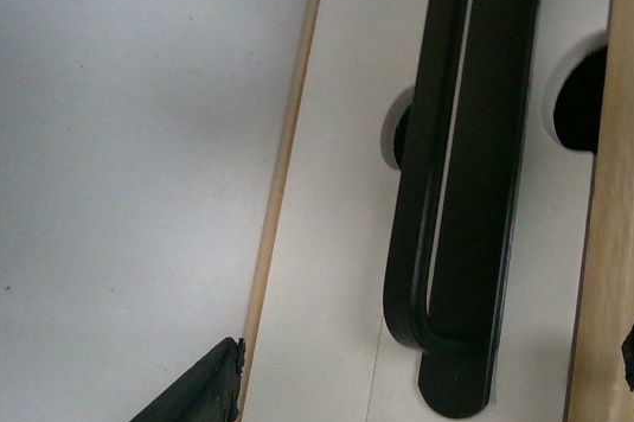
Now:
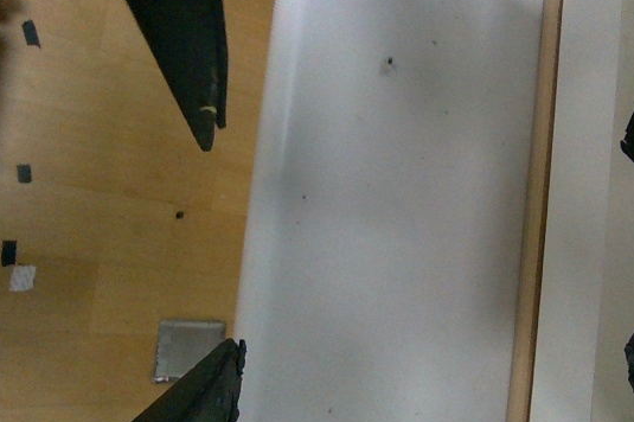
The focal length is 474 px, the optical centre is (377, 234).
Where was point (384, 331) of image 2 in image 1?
[89, 219]
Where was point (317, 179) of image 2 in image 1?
[10, 45]
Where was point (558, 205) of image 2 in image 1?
[302, 126]
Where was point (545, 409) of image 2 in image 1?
[267, 315]
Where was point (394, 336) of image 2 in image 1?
[101, 226]
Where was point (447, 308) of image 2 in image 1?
[173, 210]
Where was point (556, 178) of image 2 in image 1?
[304, 101]
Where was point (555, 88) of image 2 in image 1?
[317, 21]
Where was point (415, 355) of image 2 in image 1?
[127, 249]
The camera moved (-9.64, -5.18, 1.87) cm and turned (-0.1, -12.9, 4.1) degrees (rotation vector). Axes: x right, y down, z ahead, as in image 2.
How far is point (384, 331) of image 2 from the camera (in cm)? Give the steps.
Match in image 1: (89, 219)
Lens distortion: small
Without the rotation = (89, 219) rotated by (0.1, 12.9, -4.1) degrees = (219, 235)
Parallax in x = 219 − 384 = -165 px
Pixels from centre = 219 − 377 = -158 px
Depth = (focal length × move right − pixels from centre × move ahead) / parallax = (474 × (-9.64) − (-158) × 1.87) / (-165) = (-4569.36 − (-295.46)) / (-165) = -4273.9 / (-165) = 25.9 cm
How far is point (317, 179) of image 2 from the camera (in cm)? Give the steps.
Match in image 1: (10, 45)
Lens distortion: small
Without the rotation = (10, 45) rotated by (0.1, 12.9, -4.1) degrees = (147, 89)
Parallax in x = 147 − 317 = -170 px
Pixels from centre = 147 − 377 = -230 px
Depth = (focal length × move right − pixels from centre × move ahead) / parallax = (474 × (-9.64) − (-230) × 1.87) / (-170) = (-4569.36 − (-430.1)) / (-170) = -4139.26 / (-170) = 24.3 cm
